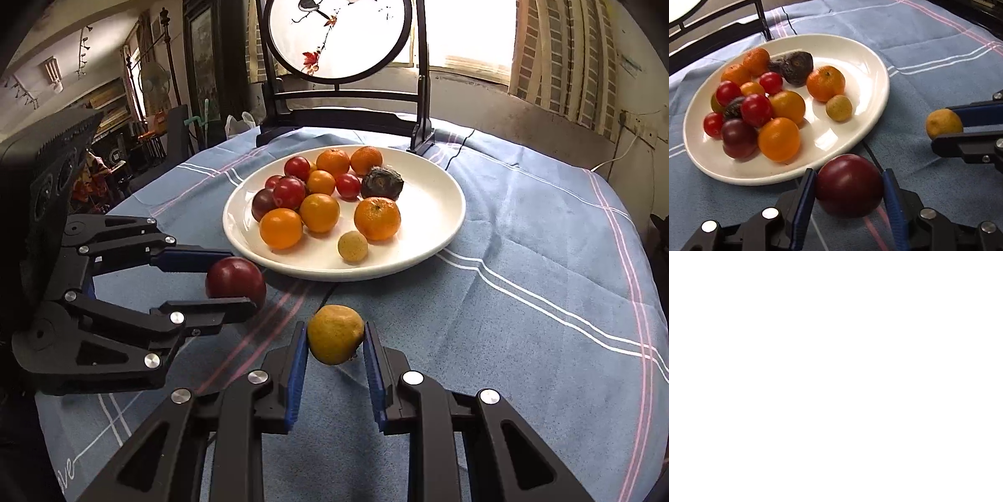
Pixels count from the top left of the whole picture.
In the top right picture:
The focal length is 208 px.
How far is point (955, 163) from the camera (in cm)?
17.3
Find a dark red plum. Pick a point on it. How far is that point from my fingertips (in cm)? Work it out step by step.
Where the fingertips would meet: pixel (847, 177), depth ~ 13.1 cm
Dark red plum: pixel (849, 184), depth ~ 10.3 cm
Forward = object depth - fingertip depth = 10.3 - 13.1 = -2.8 cm
Right of the fingertips ~ 0.1 cm
Down from the fingertips ~ -0.3 cm
Distance = sqrt(forward**2 + right**2 + down**2) = sqrt((-2.8)**2 + 0.1**2 + (-0.3)**2) = 2.8 cm
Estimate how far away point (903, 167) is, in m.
0.178
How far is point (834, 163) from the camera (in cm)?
11.2
